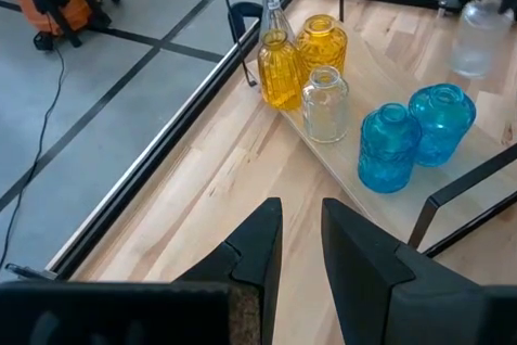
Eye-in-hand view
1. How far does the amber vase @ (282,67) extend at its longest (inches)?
close to 5 inches
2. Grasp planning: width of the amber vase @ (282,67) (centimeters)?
Roughly 6 centimeters.
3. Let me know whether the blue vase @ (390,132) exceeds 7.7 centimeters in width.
No
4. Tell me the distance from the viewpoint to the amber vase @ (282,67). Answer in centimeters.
Close to 48 centimeters.
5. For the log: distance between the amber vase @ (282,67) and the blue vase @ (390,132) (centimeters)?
Just about 19 centimeters.
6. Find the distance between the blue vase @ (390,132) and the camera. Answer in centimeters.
About 35 centimeters from the camera.
